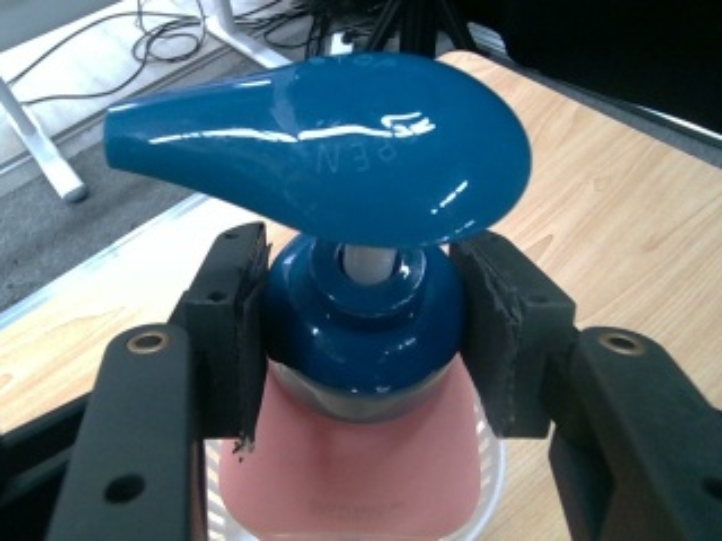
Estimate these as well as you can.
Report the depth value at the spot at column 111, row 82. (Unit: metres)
Close to 1.611 metres.
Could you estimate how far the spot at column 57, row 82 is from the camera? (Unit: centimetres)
Approximately 162.3 centimetres.
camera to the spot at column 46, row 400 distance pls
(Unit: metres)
About 0.305 metres.
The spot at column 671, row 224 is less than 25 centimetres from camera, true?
no
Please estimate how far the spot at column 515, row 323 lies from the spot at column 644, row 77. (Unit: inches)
It comes to 56.3 inches.
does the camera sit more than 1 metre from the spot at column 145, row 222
yes
